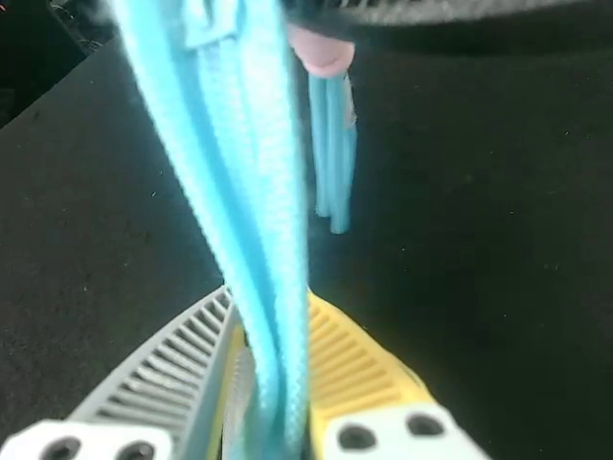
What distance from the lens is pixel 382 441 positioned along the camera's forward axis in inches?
2.94

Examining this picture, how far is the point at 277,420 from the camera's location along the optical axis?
95 mm

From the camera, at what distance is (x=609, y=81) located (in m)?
0.23

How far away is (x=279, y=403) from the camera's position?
0.312 ft

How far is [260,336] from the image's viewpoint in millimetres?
92

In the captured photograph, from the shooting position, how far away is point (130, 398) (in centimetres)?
8.4

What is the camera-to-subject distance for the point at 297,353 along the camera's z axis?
9.1cm

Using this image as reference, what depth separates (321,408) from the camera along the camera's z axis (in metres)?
0.09

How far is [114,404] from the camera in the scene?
0.08 meters
